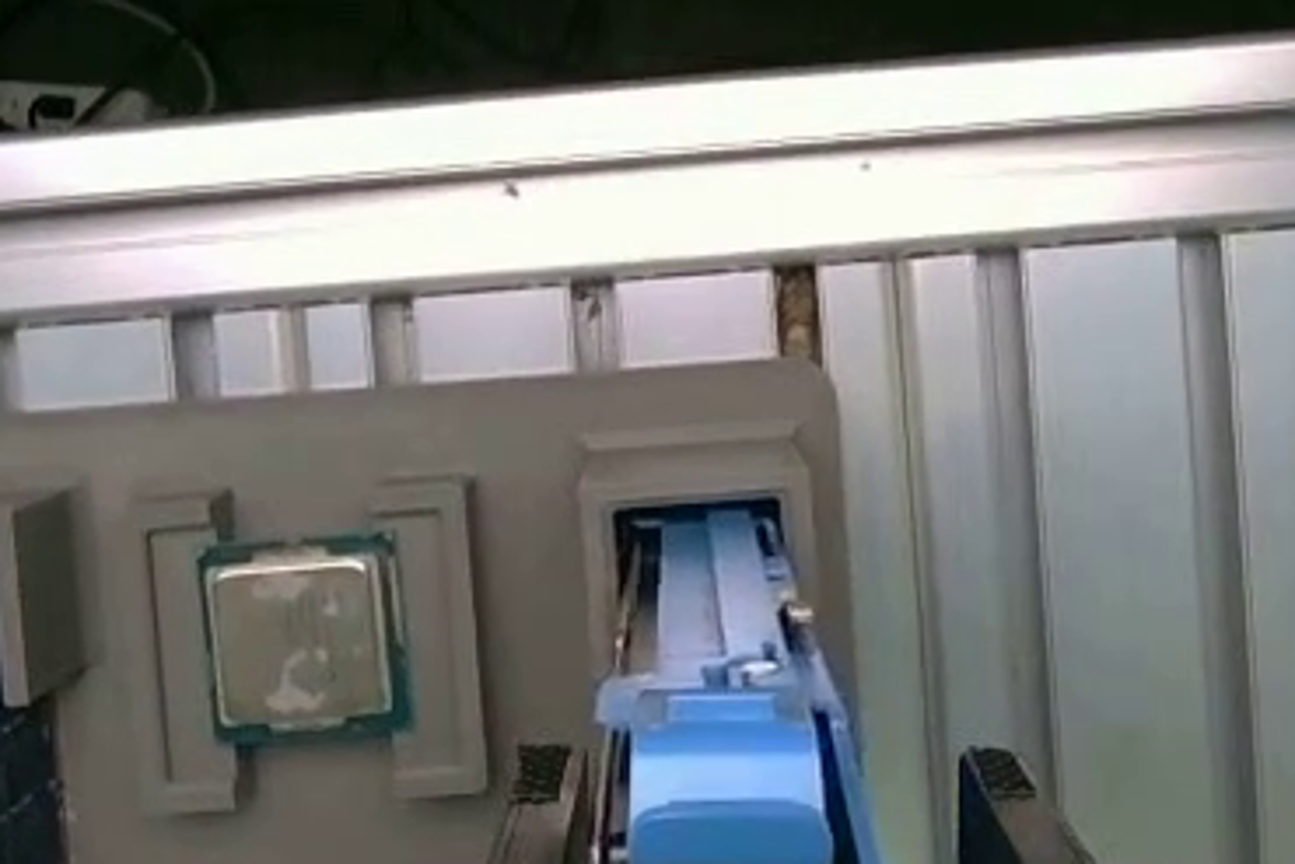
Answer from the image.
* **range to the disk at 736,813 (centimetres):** 12.1
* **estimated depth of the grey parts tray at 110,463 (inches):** 10.5
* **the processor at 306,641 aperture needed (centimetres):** 3.6
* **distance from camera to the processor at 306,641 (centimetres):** 25.6
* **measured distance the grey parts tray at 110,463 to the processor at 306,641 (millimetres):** 53
